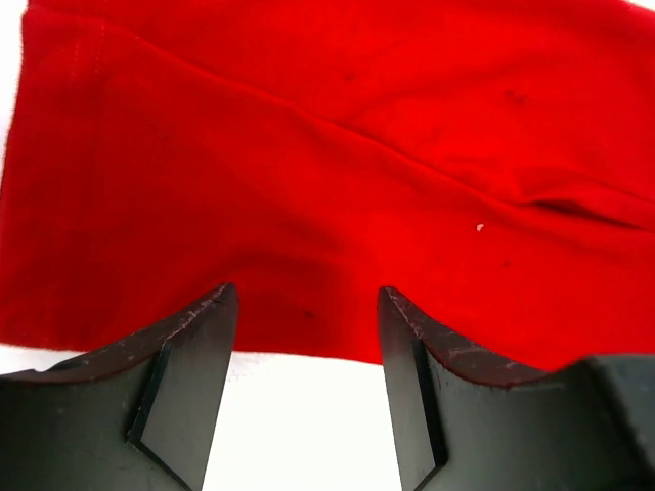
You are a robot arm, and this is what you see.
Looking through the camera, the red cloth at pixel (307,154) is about 16.5 cm away.
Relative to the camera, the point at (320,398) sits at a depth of 19.9 cm.
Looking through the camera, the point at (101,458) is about 6.5 cm away.
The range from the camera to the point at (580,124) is 19.0 cm.
